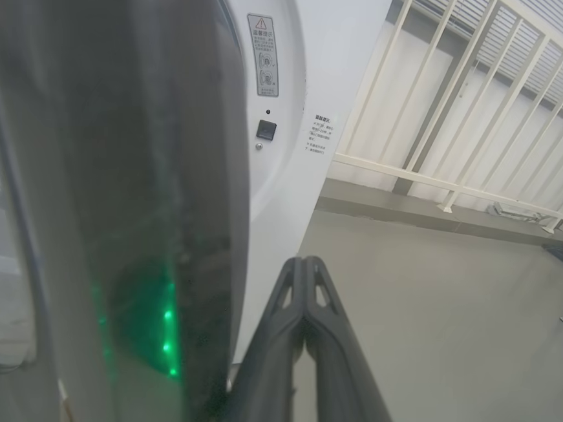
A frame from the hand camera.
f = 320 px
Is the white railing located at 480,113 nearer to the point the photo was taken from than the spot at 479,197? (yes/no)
Yes.
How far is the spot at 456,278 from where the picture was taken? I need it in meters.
1.19
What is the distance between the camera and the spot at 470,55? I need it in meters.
1.22
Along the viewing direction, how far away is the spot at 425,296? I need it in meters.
1.02
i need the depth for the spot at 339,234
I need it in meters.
1.24
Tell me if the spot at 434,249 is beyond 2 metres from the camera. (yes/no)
No.
